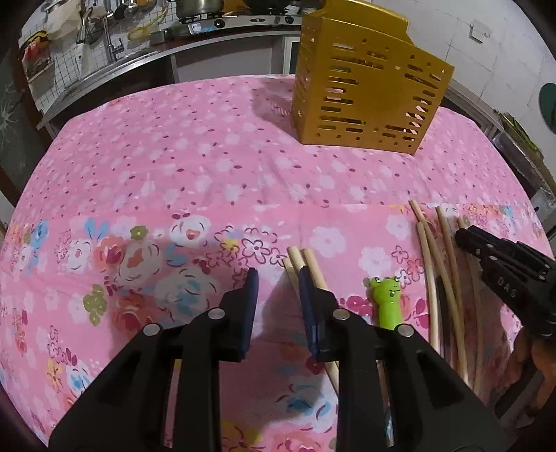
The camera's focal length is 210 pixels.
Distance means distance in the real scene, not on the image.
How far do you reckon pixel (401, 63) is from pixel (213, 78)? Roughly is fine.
98 centimetres
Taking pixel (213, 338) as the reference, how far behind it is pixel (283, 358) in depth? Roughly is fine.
4 centimetres
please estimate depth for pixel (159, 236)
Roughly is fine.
14 centimetres
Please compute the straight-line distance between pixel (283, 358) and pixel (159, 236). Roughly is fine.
12 centimetres
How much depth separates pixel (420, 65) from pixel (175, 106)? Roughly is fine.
12 centimetres
